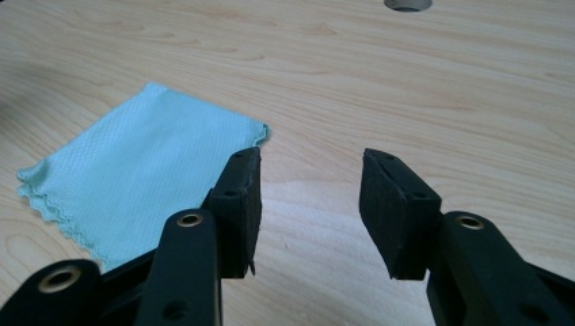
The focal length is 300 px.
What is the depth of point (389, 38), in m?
0.275
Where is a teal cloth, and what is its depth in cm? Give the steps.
Location: (134, 173)
Edge pixels: (62, 231), (202, 100)
Span in pixels = sqrt((202 - 62)^2 + (231 - 100)^2) = 192 px
Actual span: about 13.0 cm
Distance = focal length * actual span / span in pixels = 300 * 13.0 / 192 = 20.3 cm
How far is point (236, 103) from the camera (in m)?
0.237
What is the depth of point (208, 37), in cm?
31.0
